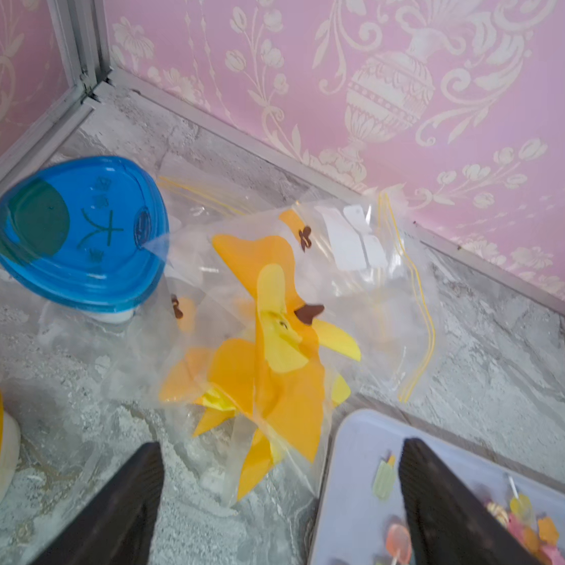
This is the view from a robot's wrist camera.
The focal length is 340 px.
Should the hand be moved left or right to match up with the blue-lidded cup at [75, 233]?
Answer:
Left!
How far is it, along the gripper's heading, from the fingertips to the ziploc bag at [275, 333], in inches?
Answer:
Estimated 3 in.
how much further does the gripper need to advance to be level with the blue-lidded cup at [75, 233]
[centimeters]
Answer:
About 13 cm, forward only.
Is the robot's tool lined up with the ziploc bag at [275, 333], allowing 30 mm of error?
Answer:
yep
